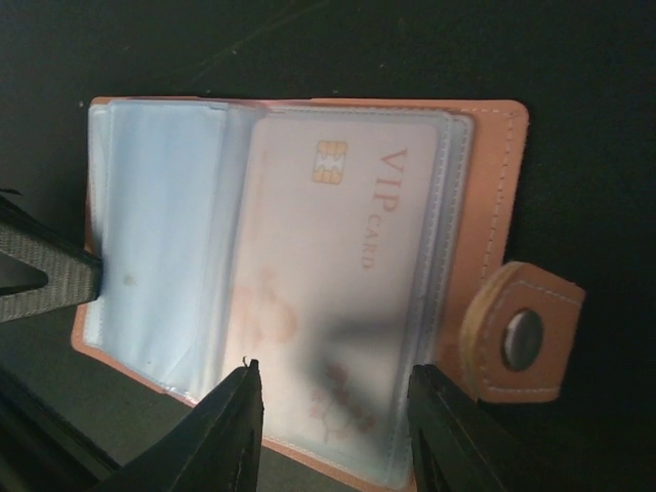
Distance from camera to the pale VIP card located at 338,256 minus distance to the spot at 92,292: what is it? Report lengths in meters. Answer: -0.042 m
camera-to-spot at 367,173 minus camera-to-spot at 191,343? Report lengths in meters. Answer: -0.027 m
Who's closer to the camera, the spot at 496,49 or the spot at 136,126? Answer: the spot at 496,49
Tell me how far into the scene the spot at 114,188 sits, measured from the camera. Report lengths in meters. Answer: 0.149 m
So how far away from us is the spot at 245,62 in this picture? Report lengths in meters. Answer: 0.135 m
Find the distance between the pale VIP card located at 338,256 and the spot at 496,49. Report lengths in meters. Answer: 0.065 m
